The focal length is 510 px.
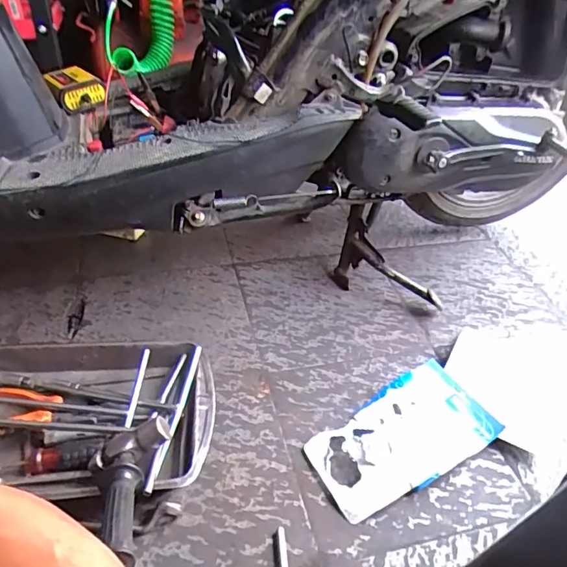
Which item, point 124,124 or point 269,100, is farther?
point 124,124

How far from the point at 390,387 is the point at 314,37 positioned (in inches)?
20.07

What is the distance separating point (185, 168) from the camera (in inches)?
26.82

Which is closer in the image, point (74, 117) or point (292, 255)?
point (74, 117)

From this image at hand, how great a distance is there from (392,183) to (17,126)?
56.9 centimetres

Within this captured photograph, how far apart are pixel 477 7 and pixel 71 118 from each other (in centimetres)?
64.3

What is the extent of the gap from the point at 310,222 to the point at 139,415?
0.611 metres

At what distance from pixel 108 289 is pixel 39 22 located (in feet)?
2.191

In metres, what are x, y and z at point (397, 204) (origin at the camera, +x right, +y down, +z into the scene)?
(0.266, -0.184, 1.186)

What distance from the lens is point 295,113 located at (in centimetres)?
68.3

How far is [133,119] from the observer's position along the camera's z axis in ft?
2.780

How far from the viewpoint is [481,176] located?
839 mm

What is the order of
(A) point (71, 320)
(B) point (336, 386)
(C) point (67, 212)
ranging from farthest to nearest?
(A) point (71, 320) → (B) point (336, 386) → (C) point (67, 212)

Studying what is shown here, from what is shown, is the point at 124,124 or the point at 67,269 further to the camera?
the point at 67,269

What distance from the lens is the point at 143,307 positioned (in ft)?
2.986

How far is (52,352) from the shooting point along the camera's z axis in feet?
2.521

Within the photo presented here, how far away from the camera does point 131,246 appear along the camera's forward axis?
105.0 centimetres

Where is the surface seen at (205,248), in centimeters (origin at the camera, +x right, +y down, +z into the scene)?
(-16.5, -7.5, 108.1)

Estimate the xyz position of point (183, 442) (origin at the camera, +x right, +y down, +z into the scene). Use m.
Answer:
(-0.131, 0.210, 0.669)

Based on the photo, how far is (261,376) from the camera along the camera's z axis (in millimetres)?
810

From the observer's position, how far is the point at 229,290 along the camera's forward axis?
0.965 m

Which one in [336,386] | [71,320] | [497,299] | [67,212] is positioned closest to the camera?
[67,212]

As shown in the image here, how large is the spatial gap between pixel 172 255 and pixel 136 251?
0.248 ft
